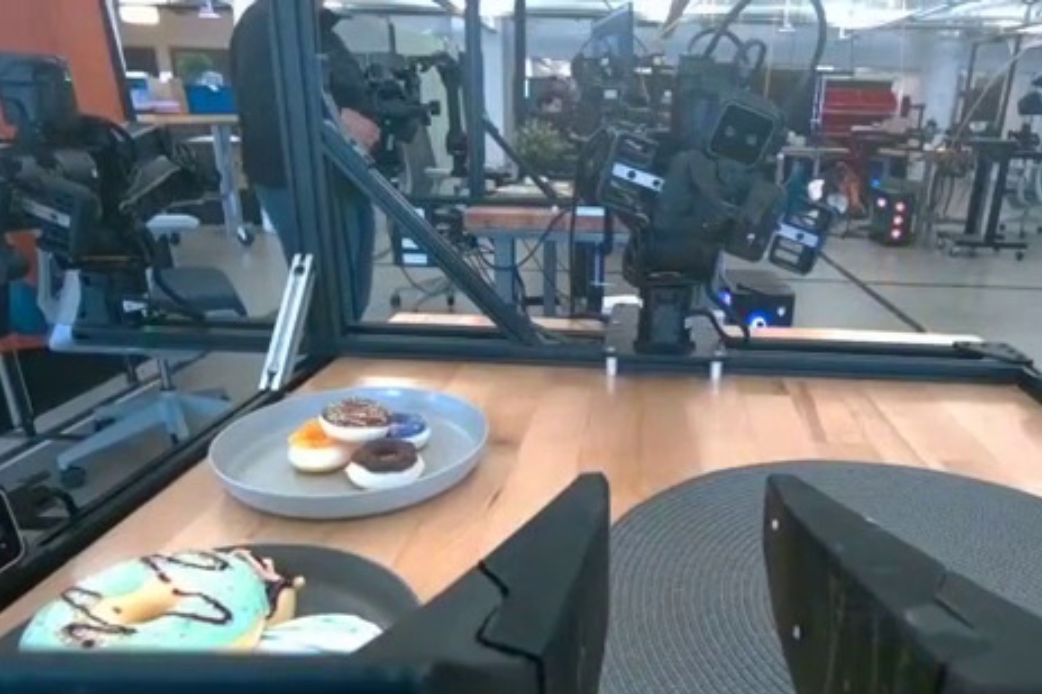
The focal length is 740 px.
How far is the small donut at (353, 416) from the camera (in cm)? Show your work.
Actual size ≈ 4.5 cm
Edge pixels: (322, 421), (389, 421)
Size in the image = 389 − 322 = 67 px
Distance = focal length × actual size / size in the image = 740 × 4.5 / 67 = 49.7 cm
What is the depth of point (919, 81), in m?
4.047
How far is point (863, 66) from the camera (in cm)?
405.2
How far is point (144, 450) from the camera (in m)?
2.228
